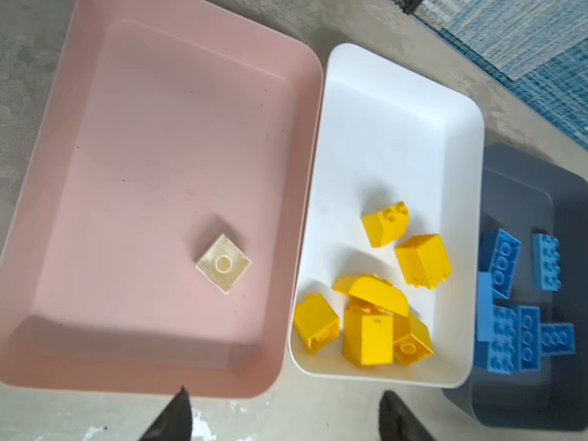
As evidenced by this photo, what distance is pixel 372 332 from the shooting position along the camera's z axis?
26.7 centimetres

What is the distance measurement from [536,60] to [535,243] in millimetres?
220

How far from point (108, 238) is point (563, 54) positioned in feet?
1.775

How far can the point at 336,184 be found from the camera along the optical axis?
1.009 ft

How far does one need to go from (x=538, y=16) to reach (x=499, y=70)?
0.075 m

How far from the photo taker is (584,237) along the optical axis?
1.279 ft

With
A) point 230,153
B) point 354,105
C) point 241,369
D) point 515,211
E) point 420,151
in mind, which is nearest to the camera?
point 241,369

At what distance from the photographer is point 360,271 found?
12.00 inches

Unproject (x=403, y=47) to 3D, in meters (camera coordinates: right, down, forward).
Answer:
(0.126, -0.187, 0.367)

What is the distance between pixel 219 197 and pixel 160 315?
3.91 inches

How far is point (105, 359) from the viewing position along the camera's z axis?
219mm

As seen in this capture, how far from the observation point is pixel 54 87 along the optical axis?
195mm

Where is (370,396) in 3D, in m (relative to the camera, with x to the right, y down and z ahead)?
(0.072, 0.158, 0.296)

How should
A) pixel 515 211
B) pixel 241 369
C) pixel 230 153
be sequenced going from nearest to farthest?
pixel 241 369 → pixel 230 153 → pixel 515 211

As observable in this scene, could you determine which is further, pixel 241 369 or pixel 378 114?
pixel 378 114

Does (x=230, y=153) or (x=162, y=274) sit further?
(x=230, y=153)

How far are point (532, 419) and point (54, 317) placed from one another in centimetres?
45.6

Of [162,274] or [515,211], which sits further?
[515,211]

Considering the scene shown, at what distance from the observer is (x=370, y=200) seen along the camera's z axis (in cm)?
32.0

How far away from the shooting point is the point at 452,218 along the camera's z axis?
33.9 centimetres

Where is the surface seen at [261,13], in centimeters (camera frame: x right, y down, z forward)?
(-3.3, -18.8, 30.5)

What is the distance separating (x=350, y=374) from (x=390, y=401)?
17.9cm

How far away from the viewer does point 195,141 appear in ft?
0.863
